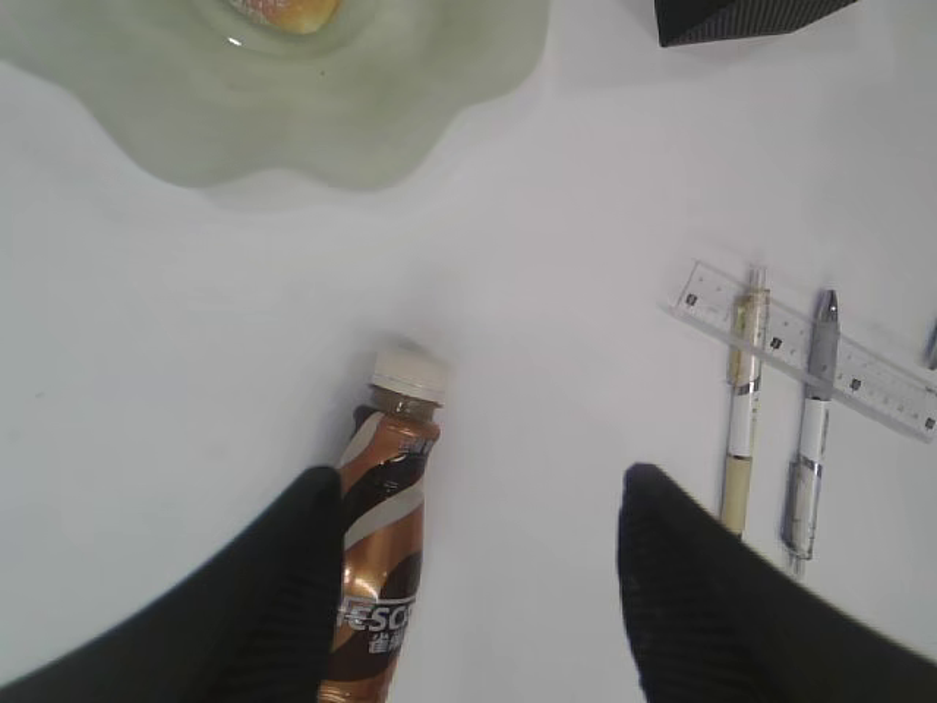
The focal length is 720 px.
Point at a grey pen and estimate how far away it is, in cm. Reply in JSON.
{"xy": [798, 527], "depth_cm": 37.0}
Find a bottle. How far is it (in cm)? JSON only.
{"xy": [382, 465], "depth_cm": 28.9}
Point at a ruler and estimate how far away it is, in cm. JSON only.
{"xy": [870, 384], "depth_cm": 37.8}
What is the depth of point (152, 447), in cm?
31.3
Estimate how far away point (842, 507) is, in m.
0.383
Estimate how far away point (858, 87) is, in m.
0.365
